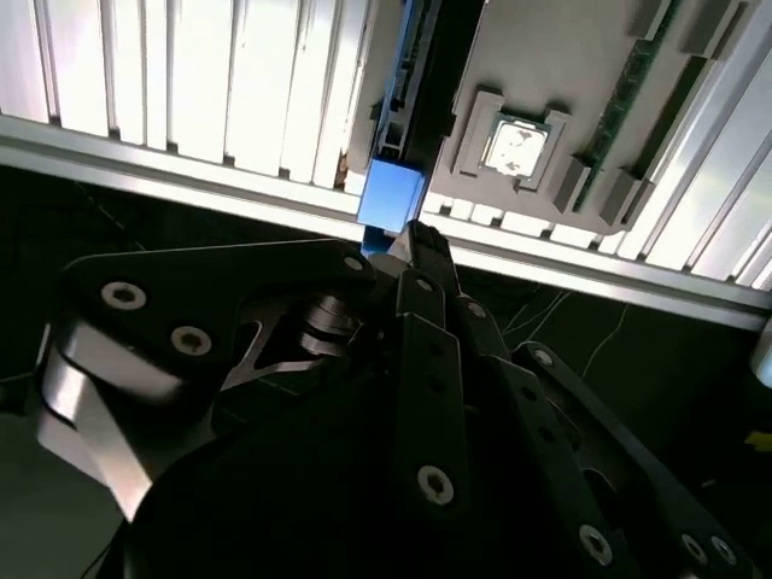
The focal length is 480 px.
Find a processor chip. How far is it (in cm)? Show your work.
Pixel: (515, 144)
Endpoints: (505, 174), (524, 120)
Size in pixels = sqrt((524 - 505)^2 + (174 - 120)^2) = 57 px
Actual size ≈ 3.5 cm
Distance from the camera = focal length * actual size / size in pixels = 480 * 3.5 / 57 = 29.5 cm
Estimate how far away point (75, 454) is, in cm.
8.2
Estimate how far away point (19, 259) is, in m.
1.34
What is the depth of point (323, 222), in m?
0.36
